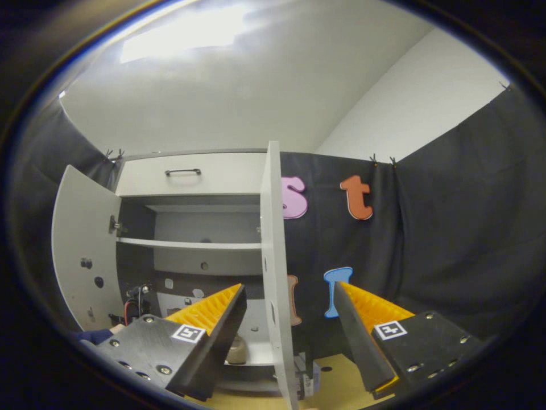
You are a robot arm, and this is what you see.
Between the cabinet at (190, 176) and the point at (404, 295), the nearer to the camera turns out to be the cabinet at (190, 176).
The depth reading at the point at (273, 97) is 208 cm.
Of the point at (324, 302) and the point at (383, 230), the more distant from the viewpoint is the point at (383, 230).
